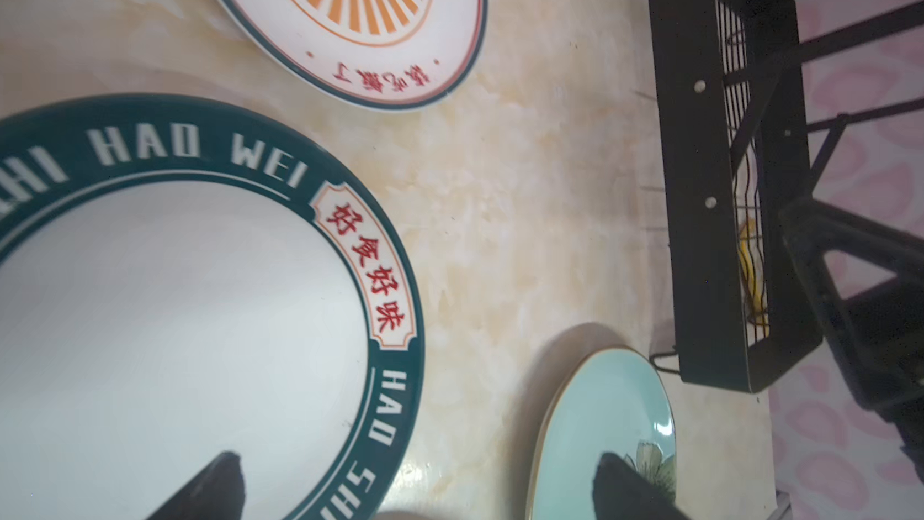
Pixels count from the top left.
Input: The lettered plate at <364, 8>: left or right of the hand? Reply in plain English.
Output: To reach the lettered plate at <364, 8>, the hand has to go left.
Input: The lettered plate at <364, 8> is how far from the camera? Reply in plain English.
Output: The lettered plate at <364, 8> appears at a camera distance of 0.209 m.
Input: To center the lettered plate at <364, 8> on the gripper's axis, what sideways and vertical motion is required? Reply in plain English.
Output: To center the lettered plate at <364, 8> on the tool axis, the gripper moves 0.025 m left and 0.113 m up.
